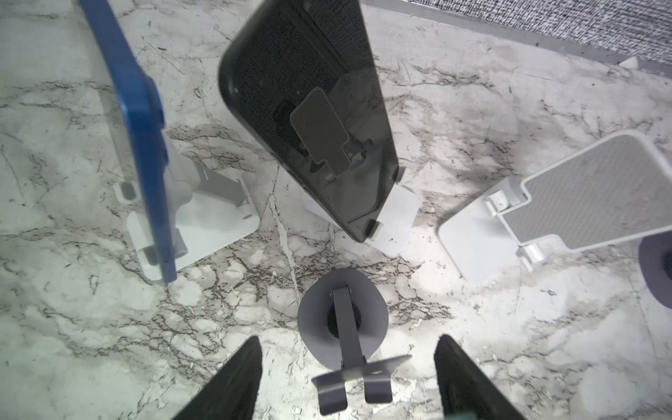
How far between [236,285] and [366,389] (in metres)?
0.143

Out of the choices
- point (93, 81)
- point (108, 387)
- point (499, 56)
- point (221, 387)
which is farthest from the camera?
point (499, 56)

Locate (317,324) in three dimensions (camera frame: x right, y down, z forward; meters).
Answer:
(-0.027, 0.097, 0.223)

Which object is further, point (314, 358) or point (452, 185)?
point (452, 185)

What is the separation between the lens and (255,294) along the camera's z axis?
22.3cm

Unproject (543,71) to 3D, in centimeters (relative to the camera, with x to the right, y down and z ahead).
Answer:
(24.3, -16.7, 29.0)

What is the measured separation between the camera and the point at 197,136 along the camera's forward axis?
24.2 cm

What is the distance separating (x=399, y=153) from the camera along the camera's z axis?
0.258 m

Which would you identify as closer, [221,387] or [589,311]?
[221,387]

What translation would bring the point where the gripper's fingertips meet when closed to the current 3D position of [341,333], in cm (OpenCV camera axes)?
(-0.3, 3.8, 9.6)

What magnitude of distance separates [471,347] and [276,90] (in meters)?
0.267

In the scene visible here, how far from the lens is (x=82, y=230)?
22.0 cm

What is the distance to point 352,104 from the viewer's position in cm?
11.7

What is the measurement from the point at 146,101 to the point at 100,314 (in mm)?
242

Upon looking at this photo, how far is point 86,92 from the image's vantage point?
240mm

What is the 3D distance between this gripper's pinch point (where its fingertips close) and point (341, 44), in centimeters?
11.7

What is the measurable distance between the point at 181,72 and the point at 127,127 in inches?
9.60

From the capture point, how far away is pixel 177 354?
210 millimetres

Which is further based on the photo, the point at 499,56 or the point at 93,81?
the point at 499,56

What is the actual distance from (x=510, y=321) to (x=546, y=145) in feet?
0.635

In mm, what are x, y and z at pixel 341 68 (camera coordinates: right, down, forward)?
(-2, -59, 101)

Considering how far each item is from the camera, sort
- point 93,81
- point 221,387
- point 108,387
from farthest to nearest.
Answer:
point 93,81, point 108,387, point 221,387

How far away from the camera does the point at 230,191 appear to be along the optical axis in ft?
0.632

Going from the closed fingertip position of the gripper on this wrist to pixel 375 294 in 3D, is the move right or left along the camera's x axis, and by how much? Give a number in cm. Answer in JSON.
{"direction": "right", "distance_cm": 3.0}

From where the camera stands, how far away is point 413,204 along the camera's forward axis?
0.795 ft

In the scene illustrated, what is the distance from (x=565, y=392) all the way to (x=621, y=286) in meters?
0.126

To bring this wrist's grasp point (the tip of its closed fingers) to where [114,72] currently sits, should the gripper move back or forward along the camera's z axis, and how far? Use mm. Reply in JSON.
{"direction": "back", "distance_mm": 28}
